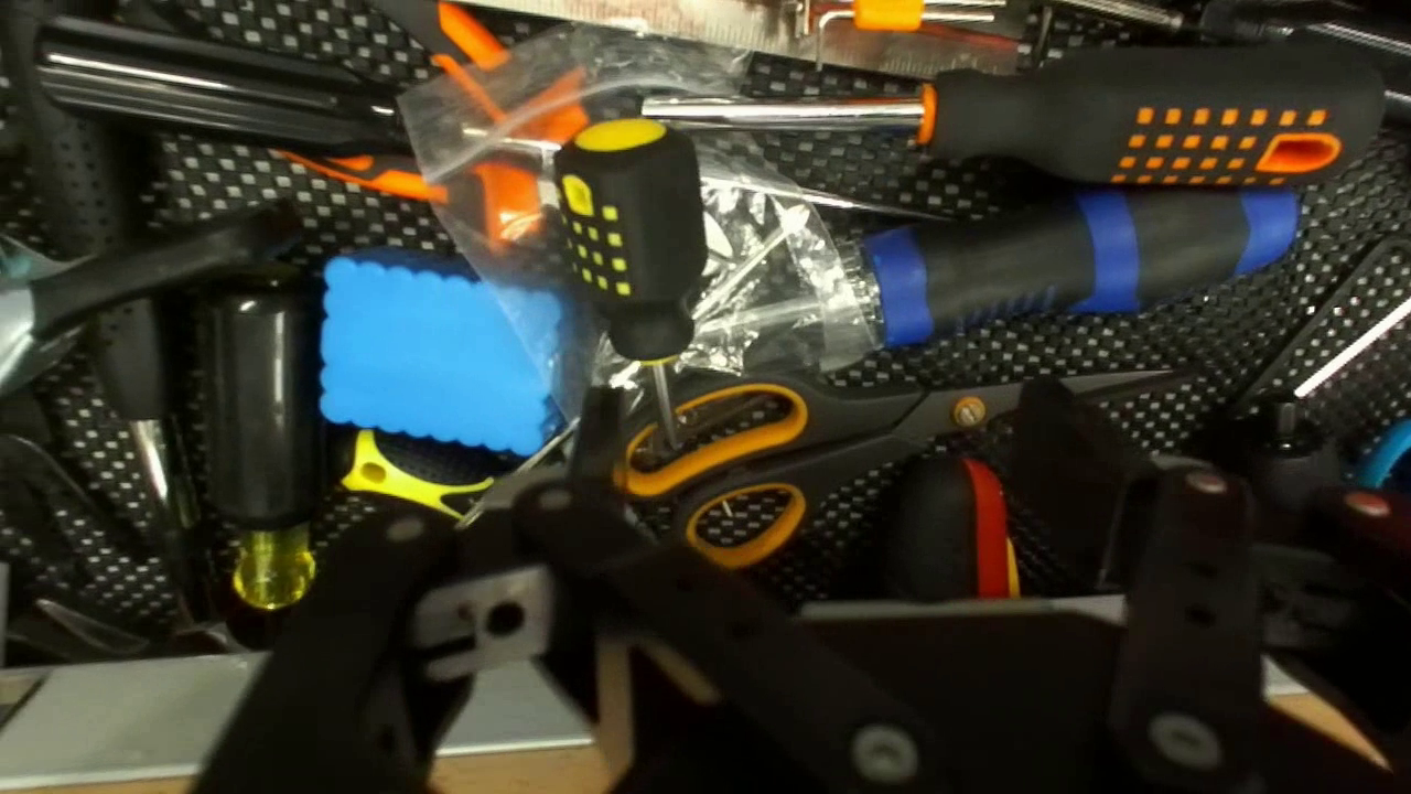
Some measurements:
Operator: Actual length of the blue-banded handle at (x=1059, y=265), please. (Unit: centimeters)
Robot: 10.7 cm.
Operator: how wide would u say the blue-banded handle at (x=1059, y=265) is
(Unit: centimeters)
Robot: 3.2 cm.
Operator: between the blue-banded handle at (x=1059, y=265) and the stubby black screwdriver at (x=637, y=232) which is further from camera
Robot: The blue-banded handle.
